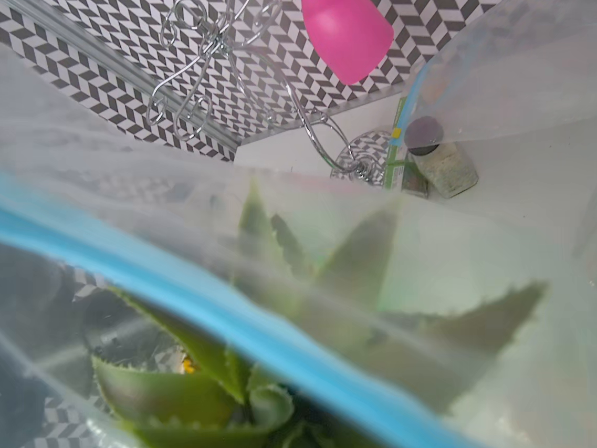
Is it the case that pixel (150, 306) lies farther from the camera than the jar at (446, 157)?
No
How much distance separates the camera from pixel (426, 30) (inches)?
Approximately 21.0 in.
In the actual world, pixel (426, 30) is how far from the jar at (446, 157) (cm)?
Close to 20.6 cm.
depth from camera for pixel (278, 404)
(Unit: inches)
Estimated at 3.4 in.
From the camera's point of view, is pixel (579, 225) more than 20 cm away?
Yes
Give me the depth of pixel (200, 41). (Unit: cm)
It's roughly 63.6 cm from the lens.
